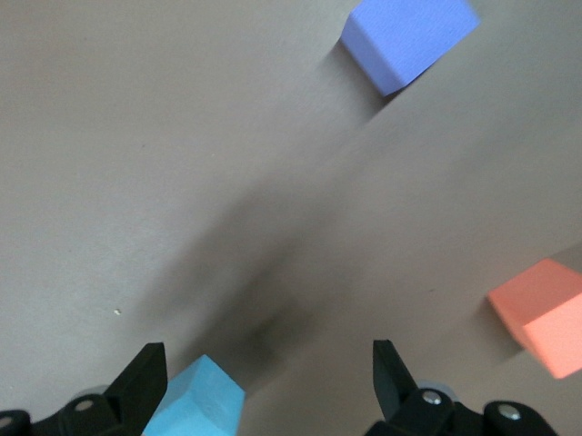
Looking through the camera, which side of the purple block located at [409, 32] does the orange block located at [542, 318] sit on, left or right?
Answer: right
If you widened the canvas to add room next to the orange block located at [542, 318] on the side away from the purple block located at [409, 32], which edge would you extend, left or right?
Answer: right
